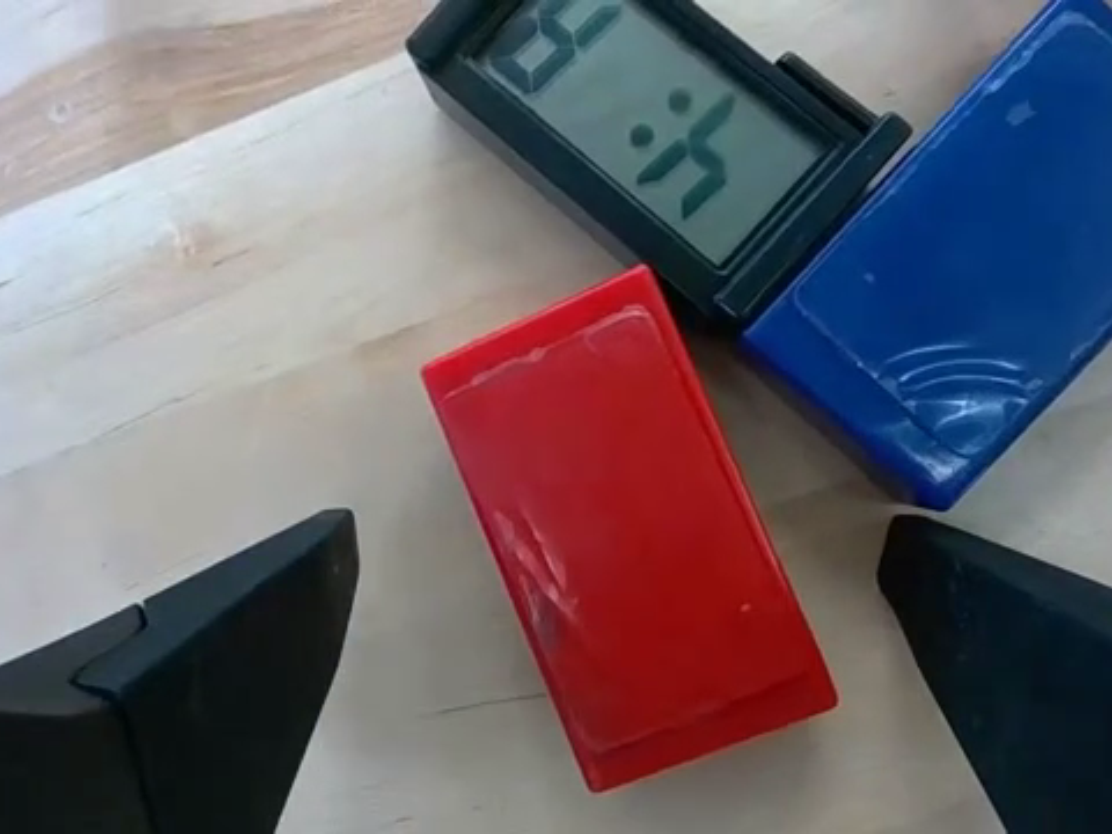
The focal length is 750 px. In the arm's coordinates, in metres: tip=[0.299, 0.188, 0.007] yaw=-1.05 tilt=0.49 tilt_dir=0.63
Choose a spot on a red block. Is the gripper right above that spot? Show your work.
Red block: pixel (631, 522)
Going straight down, the gripper lands at: (620, 553)
Gap right in the image ≈ 0.000 m
Gap up in the image ≈ 0.004 m
Image right, in the arm's axes = (cos(yaw), sin(yaw)) = (cos(-1.05), sin(-1.05)) = (0.498, -0.867)
Image up, in the arm's axes = (-sin(yaw), cos(yaw)) = (0.867, 0.498)
Move = gap right × image right + gap up × image up = 0.000 × (0.498, -0.867) + 0.004 × (0.867, 0.498) = (0.003, 0.002) m
Target = tip + move = (0.299, 0.188) + (0.003, 0.002) = (0.302, 0.190) m
Distance to move = √(0.003² + 0.002²) = 0.004 m
Lined up (within 0.02 m)? 0.004 < 0.02, so yes
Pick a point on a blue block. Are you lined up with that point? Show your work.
Blue block: pixel (1011, 255)
Going straight down, the gripper lands at: (620, 553)
Gap right in the image ≈ 0.046 m
Gap up in the image ≈ 0.036 m
Image right, in the arm's axes = (cos(yaw), sin(yaw)) = (cos(-1.05), sin(-1.05)) = (0.498, -0.867)
Image up, in the arm's axes = (-sin(yaw), cos(yaw)) = (0.867, 0.498)
Move = gap right × image right + gap up × image up = 0.046 × (0.498, -0.867) + 0.036 × (0.867, 0.498) = (0.054, -0.022) m
Target = tip + move = (0.299, 0.188) + (0.054, -0.022) = (0.353, 0.166) m
Distance to move = √(0.054² + (-0.022)²) = 0.058 m
Lined up (within 0.02 m)? 0.058 ≥ 0.02, so no
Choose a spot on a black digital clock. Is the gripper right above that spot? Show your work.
Black digital clock: pixel (652, 128)
Going straight down, the gripper lands at: (620, 553)
Gap right in the image ≈ 0.005 m
Gap up in the image ≈ 0.056 m
Image right, in the arm's axes = (cos(yaw), sin(yaw)) = (cos(-1.05), sin(-1.05)) = (0.498, -0.867)
Image up, in the arm's axes = (-sin(yaw), cos(yaw)) = (0.867, 0.498)
Move = gap right × image right + gap up × image up = 0.005 × (0.498, -0.867) + 0.056 × (0.867, 0.498) = (0.051, 0.024) m
Target = tip + move = (0.299, 0.188) + (0.051, 0.024) = (0.350, 0.212) m
Distance to move = √(0.051² + 0.024²) = 0.056 m
Lined up (within 0.02 m)? 0.056 ≥ 0.02, so no
